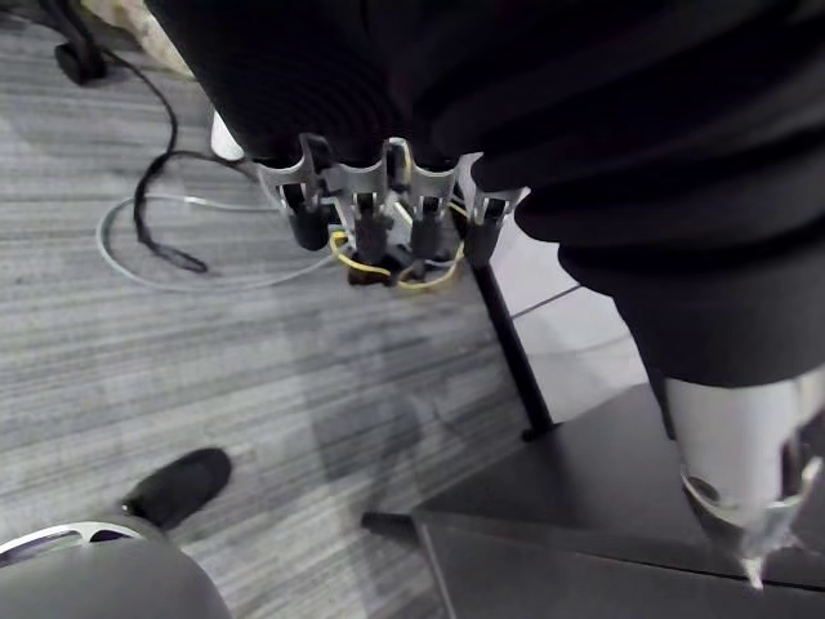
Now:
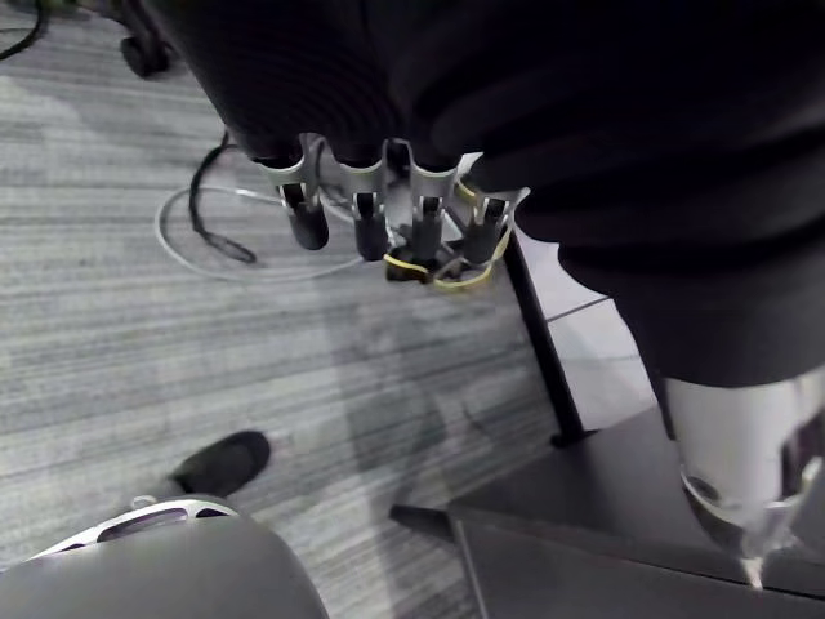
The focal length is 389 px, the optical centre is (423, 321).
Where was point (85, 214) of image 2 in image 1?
[20, 230]
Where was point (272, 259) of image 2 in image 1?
[226, 268]
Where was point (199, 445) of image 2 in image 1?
[153, 466]
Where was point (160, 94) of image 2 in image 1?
[99, 102]
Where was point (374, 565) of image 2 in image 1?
[347, 576]
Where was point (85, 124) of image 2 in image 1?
[19, 135]
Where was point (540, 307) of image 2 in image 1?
[505, 304]
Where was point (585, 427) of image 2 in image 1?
[554, 420]
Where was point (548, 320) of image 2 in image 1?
[513, 317]
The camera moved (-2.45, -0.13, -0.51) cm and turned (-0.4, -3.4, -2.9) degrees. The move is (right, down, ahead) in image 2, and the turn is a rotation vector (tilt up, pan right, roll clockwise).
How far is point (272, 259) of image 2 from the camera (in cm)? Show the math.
Match in image 1: (226, 268)
Lens distortion: small
With the camera's turn undone = (226, 268) rotated by (0.4, 3.4, 2.9) degrees = (257, 258)
Disparity in x = 257 − 272 = -15 px
Pixels from centre = 257 − 423 = -166 px
Depth = (focal length × move right − pixels from centre × move ahead) / disparity = (389 × (-2.45) − (-166) × (-0.51)) / (-15) = (-953.05 − 84.66) / (-15) = -1037.71 / (-15) = 69.2 cm
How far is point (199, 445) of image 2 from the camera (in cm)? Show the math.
Match in image 1: (153, 466)
Lens distortion: small
With the camera's turn undone = (153, 466) rotated by (0.4, 3.4, 2.9) degrees = (180, 445)
Disparity in x = 180 − 199 = -19 px
Pixels from centre = 180 − 423 = -243 px
Depth = (focal length × move right − pixels from centre × move ahead) / disparity = (389 × (-2.45) − (-243) × (-0.51)) / (-19) = (-953.05 − 123.93) / (-19) = -1076.98 / (-19) = 56.7 cm
